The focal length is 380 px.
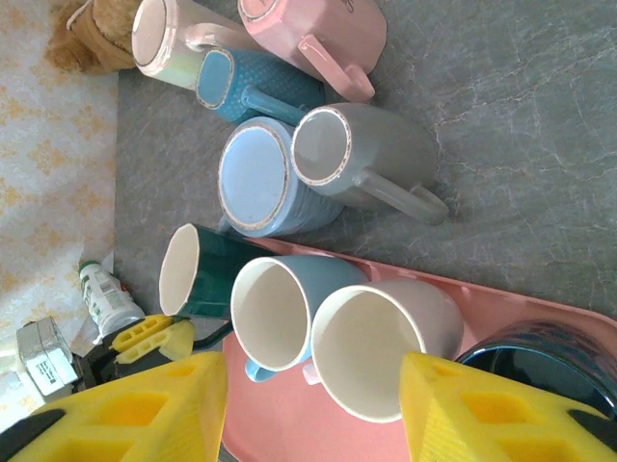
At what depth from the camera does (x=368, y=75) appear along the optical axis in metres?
0.344

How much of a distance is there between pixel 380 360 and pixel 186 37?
334 mm

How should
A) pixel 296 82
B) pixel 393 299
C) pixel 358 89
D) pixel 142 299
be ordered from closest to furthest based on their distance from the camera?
pixel 393 299
pixel 358 89
pixel 296 82
pixel 142 299

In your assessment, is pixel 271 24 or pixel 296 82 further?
pixel 296 82

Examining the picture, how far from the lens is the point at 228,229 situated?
1.198 feet

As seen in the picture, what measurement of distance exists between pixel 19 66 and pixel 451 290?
733 mm

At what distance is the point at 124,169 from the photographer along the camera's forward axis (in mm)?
662

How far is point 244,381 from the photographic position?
0.445 metres

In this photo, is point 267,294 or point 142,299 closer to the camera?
point 267,294

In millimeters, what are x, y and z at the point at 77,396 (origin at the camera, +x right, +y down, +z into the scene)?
(-43, 31, 68)

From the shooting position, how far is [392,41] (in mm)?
329

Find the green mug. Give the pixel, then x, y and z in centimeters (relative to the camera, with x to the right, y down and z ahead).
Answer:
[207, 271], at (-8.6, 3.6, 31.0)

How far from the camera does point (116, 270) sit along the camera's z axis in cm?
68.6

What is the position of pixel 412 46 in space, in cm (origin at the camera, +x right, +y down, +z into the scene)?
(8.4, -15.3, 31.7)

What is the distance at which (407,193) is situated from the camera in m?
0.251

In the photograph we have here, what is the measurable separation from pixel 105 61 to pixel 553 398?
0.669 m

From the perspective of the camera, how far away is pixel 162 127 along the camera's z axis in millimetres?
578

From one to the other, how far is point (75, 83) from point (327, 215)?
0.601 meters
